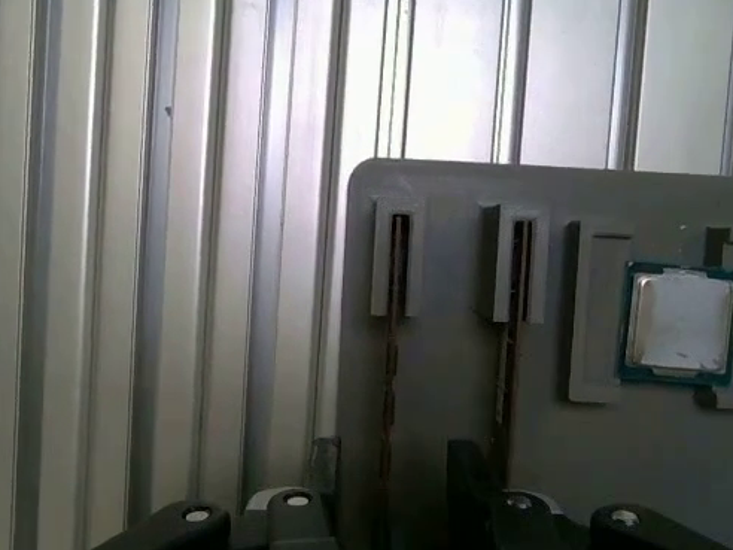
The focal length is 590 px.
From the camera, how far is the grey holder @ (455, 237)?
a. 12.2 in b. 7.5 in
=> b
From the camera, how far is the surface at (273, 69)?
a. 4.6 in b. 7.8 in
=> b
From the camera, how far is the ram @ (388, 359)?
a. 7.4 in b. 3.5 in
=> a
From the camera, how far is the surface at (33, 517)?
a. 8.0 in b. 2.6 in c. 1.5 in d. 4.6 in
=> a
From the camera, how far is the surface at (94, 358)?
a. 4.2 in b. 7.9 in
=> b
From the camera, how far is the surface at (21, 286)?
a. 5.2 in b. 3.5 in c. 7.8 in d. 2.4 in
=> c
